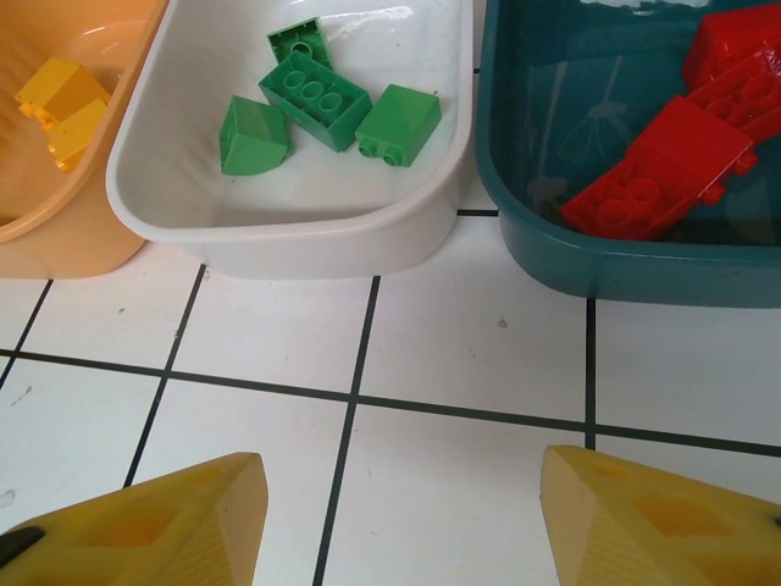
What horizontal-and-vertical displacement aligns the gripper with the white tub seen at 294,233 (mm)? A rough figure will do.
left: 38mm / up: 14mm
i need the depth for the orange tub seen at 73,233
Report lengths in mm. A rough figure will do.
232mm
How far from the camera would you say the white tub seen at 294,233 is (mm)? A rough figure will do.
179mm
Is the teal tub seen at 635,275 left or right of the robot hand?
right
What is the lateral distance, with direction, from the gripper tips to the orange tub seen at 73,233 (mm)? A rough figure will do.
left: 156mm
